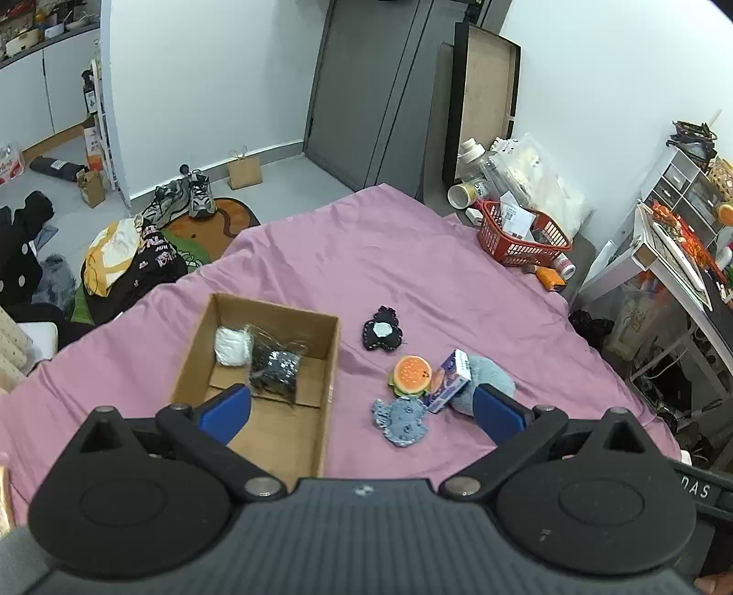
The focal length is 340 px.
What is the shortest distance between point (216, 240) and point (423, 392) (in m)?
1.01

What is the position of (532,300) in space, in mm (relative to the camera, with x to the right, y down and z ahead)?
(323, -8, 597)

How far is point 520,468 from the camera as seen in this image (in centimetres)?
6.5

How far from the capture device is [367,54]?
1111 millimetres

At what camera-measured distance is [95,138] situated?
110.5 centimetres

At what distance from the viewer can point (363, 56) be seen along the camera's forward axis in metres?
1.13

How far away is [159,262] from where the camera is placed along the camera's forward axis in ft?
2.81

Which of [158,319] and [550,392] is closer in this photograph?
[158,319]

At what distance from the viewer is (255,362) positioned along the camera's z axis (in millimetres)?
380

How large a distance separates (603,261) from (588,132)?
38.5cm

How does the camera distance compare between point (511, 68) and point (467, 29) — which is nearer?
point (467, 29)

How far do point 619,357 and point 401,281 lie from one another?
753 millimetres

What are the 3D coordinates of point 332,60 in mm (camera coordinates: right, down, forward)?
(-135, -1092, 1236)

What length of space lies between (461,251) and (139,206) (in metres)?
1.25

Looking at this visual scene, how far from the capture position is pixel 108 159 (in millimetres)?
1096

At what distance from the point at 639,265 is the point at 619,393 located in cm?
24.1

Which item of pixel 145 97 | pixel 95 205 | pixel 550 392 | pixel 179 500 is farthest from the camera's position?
pixel 95 205

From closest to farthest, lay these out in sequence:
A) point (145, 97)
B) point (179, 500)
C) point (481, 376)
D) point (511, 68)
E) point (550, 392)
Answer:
point (179, 500) < point (481, 376) < point (550, 392) < point (511, 68) < point (145, 97)

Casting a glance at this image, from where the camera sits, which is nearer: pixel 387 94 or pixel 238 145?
pixel 387 94

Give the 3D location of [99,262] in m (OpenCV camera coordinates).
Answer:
(-0.811, -0.129, 0.815)

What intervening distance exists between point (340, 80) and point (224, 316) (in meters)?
1.34

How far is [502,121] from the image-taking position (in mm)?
886

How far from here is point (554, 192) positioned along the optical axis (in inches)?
32.20
